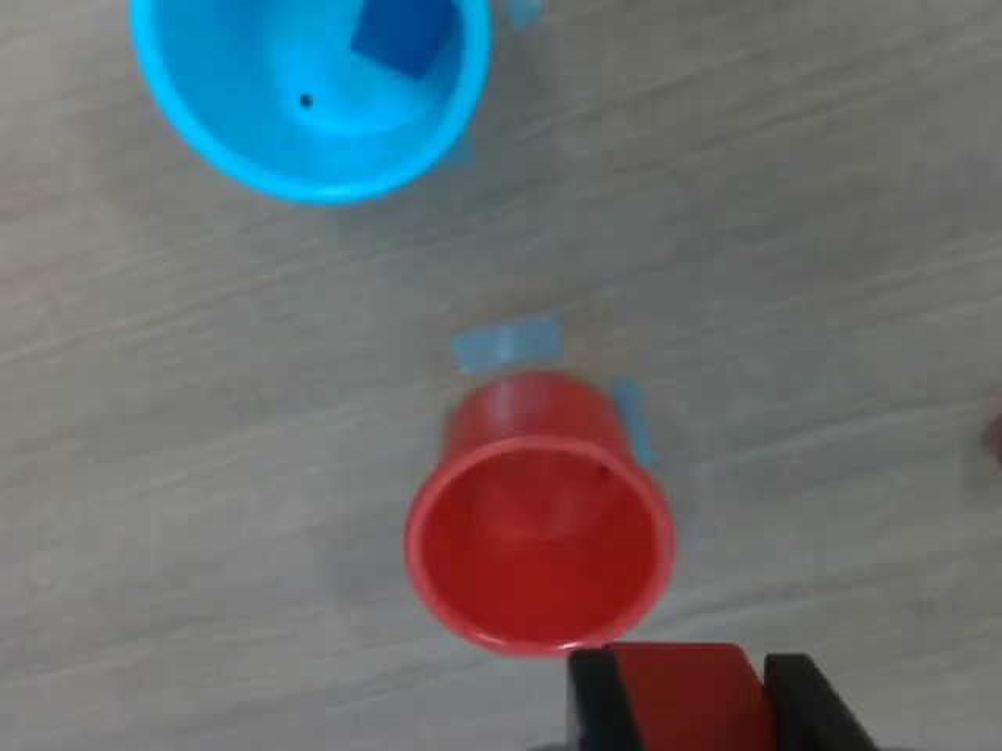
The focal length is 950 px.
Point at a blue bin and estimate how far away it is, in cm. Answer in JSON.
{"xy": [259, 82], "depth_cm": 33.2}
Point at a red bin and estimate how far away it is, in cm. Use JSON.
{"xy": [540, 535], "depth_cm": 40.9}
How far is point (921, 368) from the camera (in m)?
0.39
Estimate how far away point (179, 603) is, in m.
0.44
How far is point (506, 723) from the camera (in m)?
0.47
